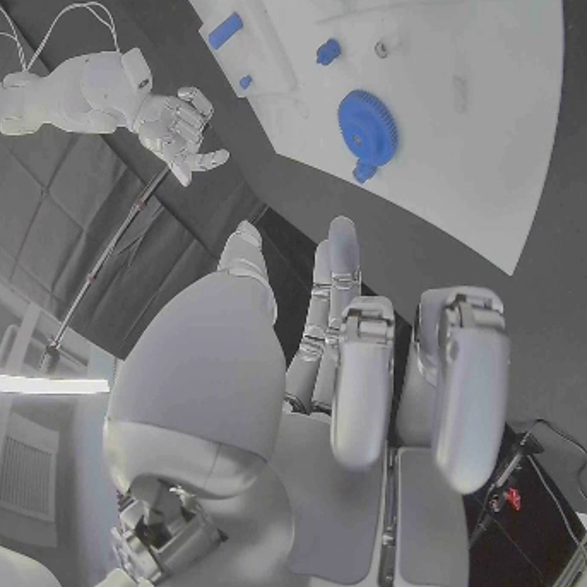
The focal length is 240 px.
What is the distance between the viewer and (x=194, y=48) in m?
0.32

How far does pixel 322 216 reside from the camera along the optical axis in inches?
18.93

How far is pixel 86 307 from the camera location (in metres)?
0.91

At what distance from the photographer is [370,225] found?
0.33 metres

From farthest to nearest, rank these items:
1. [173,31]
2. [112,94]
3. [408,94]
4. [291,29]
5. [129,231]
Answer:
[129,231], [173,31], [112,94], [291,29], [408,94]

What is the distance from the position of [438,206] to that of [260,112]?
1.000 ft

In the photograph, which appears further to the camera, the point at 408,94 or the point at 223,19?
the point at 223,19

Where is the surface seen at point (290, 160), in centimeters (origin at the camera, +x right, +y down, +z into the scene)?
(-0.3, -20.0, 40.5)

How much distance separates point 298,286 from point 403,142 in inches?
33.26

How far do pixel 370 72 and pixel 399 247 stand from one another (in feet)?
0.65

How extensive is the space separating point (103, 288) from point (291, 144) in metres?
1.16

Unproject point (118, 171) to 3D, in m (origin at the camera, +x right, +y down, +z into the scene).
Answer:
(-0.765, -0.431, 0.777)

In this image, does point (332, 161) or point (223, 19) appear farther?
point (332, 161)

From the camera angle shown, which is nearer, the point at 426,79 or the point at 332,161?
the point at 426,79

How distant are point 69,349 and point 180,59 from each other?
253.1cm

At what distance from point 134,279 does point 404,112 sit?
127.3cm

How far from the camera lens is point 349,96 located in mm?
169

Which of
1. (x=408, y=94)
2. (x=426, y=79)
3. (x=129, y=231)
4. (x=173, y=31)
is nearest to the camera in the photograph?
(x=426, y=79)

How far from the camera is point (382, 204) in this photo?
27.3 centimetres

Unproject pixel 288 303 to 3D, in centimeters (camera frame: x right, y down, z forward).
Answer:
(-2.2, 3.4, 99.2)

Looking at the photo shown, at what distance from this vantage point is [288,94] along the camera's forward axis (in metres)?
0.25

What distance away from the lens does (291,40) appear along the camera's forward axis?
0.17m

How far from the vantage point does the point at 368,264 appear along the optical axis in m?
0.44
